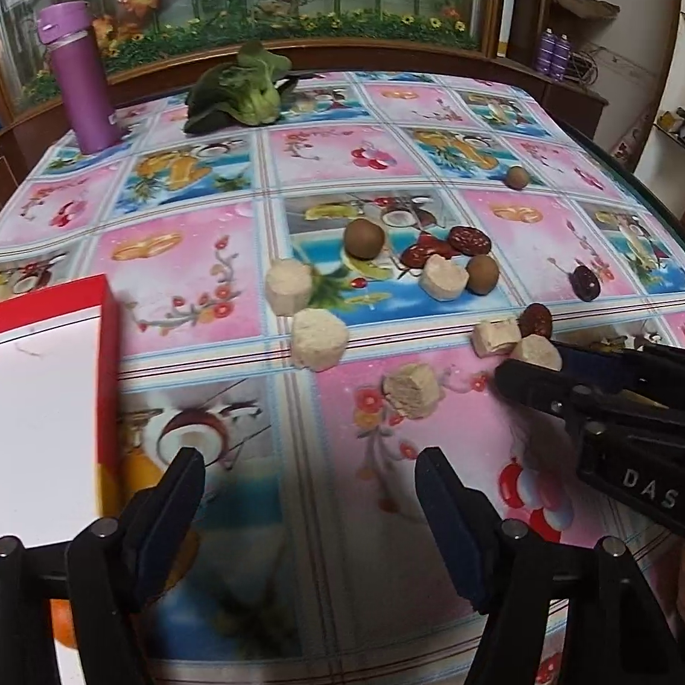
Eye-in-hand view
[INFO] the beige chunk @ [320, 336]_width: 2.6 cm.
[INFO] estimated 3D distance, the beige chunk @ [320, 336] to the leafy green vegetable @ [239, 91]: 31.7 cm.
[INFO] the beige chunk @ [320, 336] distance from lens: 17.0 cm.
